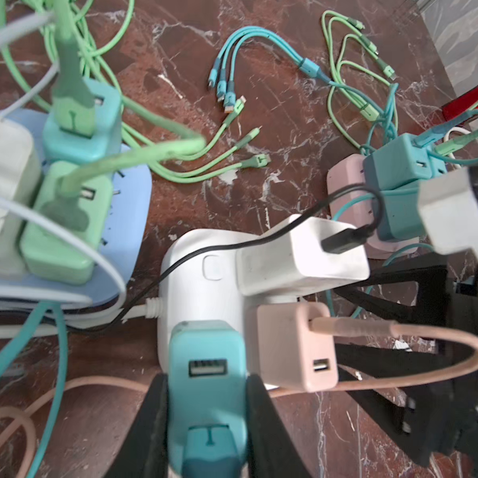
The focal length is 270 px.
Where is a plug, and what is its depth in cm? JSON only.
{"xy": [205, 351], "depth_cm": 8.7}
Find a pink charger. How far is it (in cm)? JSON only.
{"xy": [290, 343], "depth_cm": 13.8}
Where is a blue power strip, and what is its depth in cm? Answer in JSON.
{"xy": [128, 215], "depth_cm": 16.3}
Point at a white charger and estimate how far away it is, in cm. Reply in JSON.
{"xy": [298, 256], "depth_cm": 13.3}
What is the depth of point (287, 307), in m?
0.144
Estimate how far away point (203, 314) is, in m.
0.167
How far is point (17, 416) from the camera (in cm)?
13.8
